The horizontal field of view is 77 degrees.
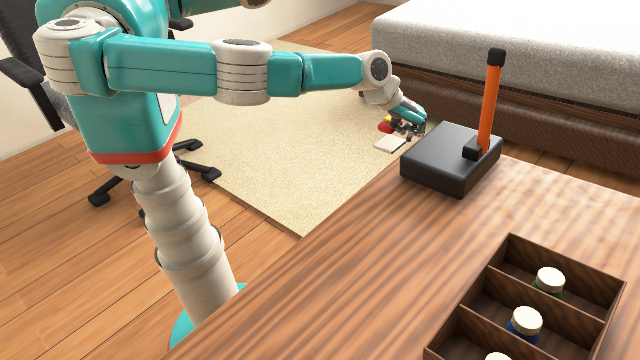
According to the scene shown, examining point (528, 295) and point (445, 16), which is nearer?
point (528, 295)

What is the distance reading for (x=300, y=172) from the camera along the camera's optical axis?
6.682ft

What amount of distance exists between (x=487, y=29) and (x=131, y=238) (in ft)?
6.32

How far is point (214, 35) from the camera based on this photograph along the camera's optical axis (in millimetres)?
3284

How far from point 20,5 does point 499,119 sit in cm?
214.7

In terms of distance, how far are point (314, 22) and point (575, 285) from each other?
12.843 feet

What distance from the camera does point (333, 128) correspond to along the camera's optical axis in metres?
2.34

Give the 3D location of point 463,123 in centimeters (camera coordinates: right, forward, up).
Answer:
(75.2, 211.5, 29.6)

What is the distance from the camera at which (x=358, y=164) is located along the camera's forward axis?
203.5 centimetres

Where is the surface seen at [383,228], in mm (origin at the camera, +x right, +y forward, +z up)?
(106, 673, -81)

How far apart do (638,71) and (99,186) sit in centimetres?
252.8

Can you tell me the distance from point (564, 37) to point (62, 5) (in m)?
1.89

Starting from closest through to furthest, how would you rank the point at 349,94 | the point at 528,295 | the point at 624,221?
the point at 528,295 < the point at 624,221 < the point at 349,94

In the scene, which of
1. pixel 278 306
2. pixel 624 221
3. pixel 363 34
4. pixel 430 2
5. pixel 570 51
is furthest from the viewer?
pixel 363 34

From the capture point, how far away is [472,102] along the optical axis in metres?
2.02

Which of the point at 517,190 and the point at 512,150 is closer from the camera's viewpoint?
the point at 517,190

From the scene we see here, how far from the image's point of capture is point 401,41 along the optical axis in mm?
2191

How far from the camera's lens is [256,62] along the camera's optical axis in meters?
0.51

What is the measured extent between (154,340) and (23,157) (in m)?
1.84

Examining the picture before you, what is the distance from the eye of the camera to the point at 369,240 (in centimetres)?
65.5

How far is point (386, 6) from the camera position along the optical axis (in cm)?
418.1

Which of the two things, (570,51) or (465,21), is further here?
(465,21)

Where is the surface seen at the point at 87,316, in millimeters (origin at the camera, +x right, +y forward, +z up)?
(-869, 1509, -510)
